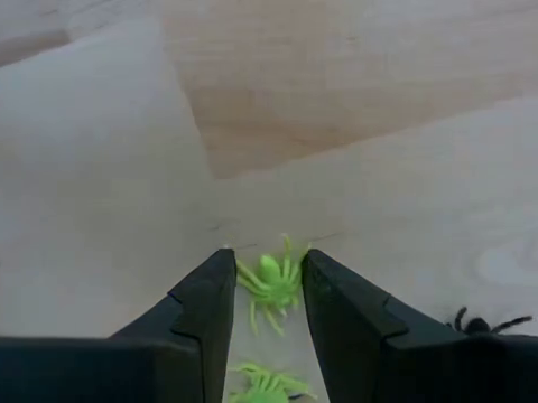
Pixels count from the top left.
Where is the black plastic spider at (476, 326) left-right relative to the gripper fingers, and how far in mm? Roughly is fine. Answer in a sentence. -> Compared with the fingertips, the black plastic spider at (476, 326) sits off to the side by 69 mm right.
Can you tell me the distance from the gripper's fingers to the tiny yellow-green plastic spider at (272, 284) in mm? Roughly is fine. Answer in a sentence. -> From the fingertips, the distance to the tiny yellow-green plastic spider at (272, 284) comes to 6 mm.
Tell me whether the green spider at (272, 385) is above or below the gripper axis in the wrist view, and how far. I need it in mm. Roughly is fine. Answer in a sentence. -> In the gripper frame, the vertical correction needed to align with the green spider at (272, 385) is 51 mm down.
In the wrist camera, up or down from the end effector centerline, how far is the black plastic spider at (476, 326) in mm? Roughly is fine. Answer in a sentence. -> The tool-frame vertical offset from the gripper line to the black plastic spider at (476, 326) comes out to 23 mm down.
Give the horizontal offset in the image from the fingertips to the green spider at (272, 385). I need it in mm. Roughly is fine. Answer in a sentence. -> The lateral offset of the green spider at (272, 385) from the gripper fingertips is 2 mm right.
